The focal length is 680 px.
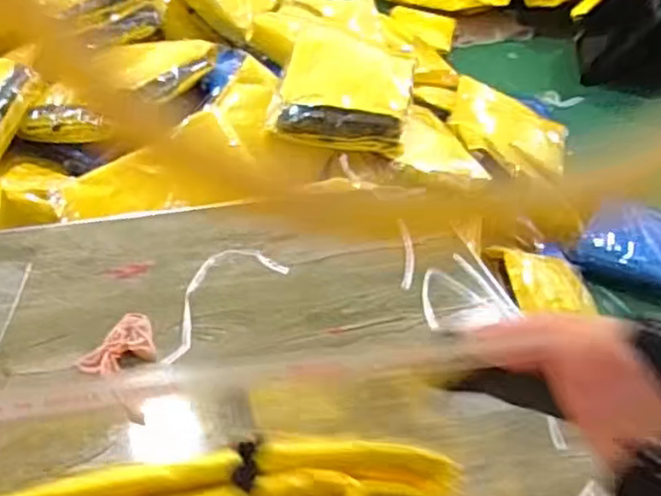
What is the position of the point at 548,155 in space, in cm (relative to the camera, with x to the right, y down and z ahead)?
(65.7, -27.6, 217.7)

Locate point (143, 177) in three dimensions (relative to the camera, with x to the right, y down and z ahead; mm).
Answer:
(-291, -110, 1033)

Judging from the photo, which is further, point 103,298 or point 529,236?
point 529,236

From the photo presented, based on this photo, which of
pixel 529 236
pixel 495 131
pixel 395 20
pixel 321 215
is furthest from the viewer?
pixel 395 20

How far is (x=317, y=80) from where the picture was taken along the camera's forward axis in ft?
4.05

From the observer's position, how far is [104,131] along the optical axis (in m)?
1.12

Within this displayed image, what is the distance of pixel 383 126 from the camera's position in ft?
3.97

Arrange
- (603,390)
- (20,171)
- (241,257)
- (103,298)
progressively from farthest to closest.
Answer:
(20,171) > (241,257) > (103,298) > (603,390)

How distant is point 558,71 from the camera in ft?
8.74

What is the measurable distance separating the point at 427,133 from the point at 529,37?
1.48 m

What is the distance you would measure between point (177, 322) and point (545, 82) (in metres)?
2.27

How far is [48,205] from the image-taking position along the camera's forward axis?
40.44 inches

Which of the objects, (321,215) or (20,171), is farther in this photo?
(20,171)

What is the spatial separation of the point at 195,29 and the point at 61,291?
3.112 feet

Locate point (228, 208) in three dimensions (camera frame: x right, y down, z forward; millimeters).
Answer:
(-138, -53, 906)

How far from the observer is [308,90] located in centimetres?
121.9

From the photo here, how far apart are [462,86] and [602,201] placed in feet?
1.76

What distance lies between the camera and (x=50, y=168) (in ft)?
3.89

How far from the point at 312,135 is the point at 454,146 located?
0.46 metres

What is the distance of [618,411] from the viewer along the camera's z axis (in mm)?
160

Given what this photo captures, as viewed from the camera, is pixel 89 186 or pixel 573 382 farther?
pixel 89 186

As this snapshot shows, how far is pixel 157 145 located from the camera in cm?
107.2

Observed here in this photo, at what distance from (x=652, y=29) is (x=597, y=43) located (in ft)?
0.64
